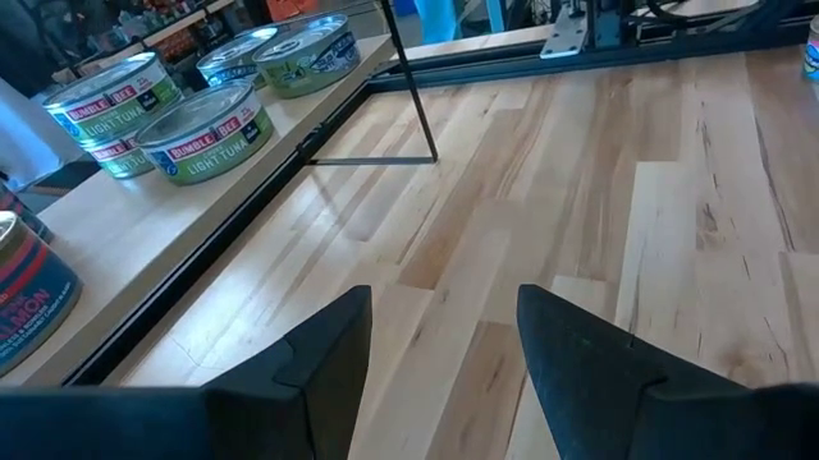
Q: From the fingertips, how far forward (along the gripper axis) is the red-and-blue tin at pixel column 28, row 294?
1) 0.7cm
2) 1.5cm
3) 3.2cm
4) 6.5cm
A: 4
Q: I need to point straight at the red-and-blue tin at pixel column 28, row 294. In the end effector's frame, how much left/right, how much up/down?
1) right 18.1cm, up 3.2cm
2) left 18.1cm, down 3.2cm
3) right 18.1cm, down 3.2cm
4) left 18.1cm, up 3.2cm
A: 2
